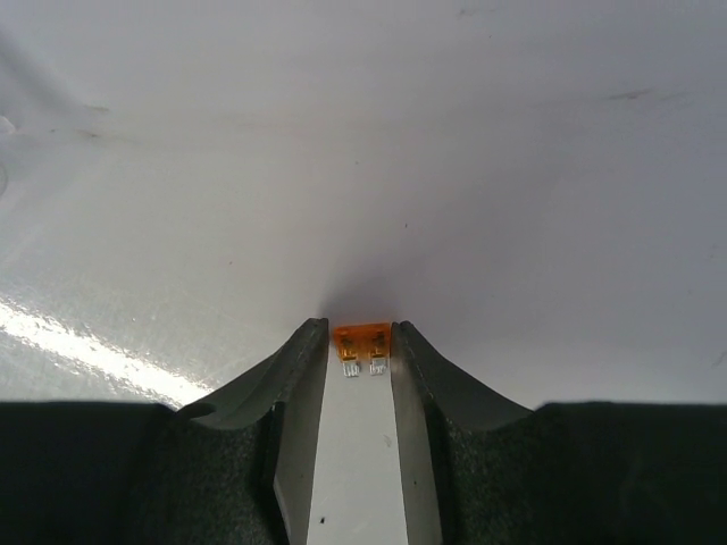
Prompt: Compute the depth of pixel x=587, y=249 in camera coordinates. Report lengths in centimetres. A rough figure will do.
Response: 15 centimetres.

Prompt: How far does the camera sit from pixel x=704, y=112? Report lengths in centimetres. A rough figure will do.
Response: 13 centimetres.

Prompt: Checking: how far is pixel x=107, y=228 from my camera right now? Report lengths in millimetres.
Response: 141 millimetres.

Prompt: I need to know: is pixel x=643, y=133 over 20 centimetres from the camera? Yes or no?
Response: No.

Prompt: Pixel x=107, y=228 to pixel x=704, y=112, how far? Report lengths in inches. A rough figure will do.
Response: 7 inches.

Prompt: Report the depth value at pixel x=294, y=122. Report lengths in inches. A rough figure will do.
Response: 5 inches.

